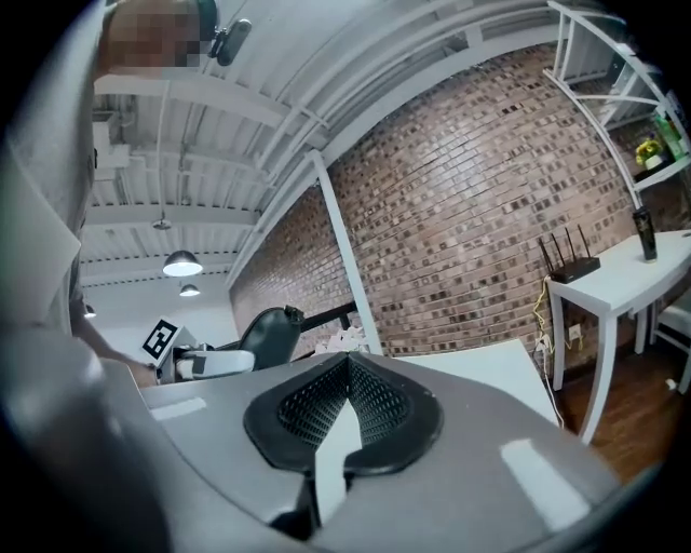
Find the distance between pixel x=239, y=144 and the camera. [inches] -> 53.2 in, roughly.
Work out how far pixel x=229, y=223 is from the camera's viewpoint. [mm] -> The camera is 2278 mm from pixel x=229, y=223.
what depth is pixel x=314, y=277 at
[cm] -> Estimated at 179.7 cm.
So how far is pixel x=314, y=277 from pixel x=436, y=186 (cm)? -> Roughly 143.5 cm in a straight line.
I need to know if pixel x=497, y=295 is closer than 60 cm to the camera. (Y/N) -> N
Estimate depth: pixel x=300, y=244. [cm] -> 192.6 cm, roughly.
